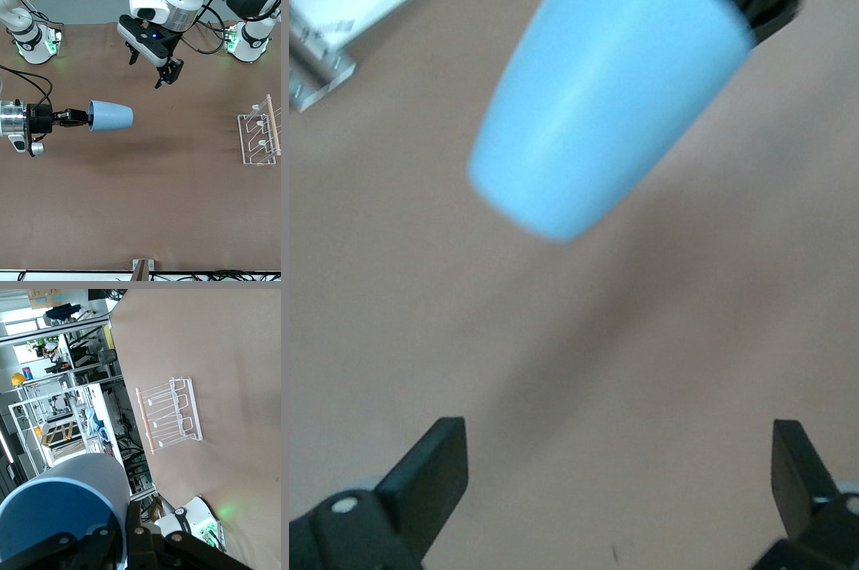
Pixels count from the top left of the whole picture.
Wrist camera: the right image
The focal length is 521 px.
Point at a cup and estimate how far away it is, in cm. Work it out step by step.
Position in the image: (601, 80)
Endpoints: (522, 37), (677, 140)
Apparent span = sqrt((677 - 522)^2 + (140 - 37)^2) = 186 px
Physical span ≈ 11.4 cm
Distance from the camera = focal length * physical span / apparent span = 521 * 11.4 / 186 = 31.9 cm
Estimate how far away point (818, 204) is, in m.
0.69
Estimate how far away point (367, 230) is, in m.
0.61
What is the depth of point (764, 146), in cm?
69.4
